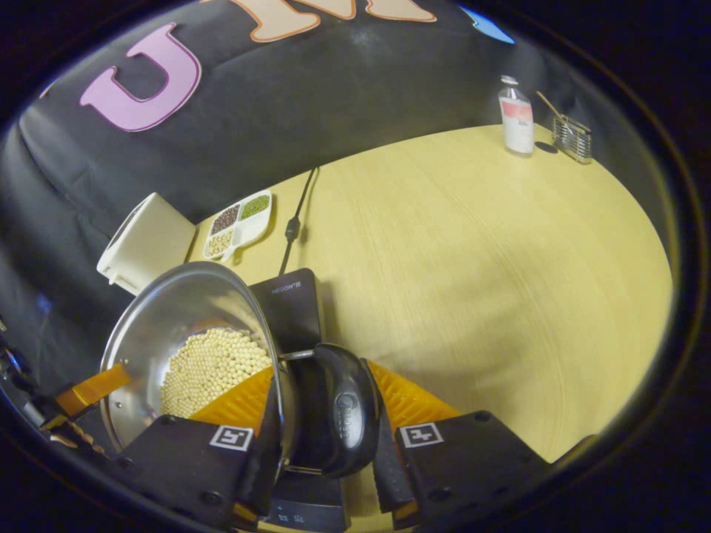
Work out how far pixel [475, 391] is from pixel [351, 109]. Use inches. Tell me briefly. The 3D distance between pixel [475, 391] and pixel [351, 109] comes to 20.1 in.
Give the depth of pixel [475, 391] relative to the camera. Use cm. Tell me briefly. Pixel [475, 391] sits 16.4 cm from the camera.
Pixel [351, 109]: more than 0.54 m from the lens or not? No
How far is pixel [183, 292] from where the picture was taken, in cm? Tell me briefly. Seen from the camera, pixel [183, 292] lies at a depth of 19.3 cm.
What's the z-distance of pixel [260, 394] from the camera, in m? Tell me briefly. Measured from the camera, pixel [260, 394] is 0.095 m away.
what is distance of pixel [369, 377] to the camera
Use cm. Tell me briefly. The distance from the camera to pixel [369, 377] is 11.0 cm.
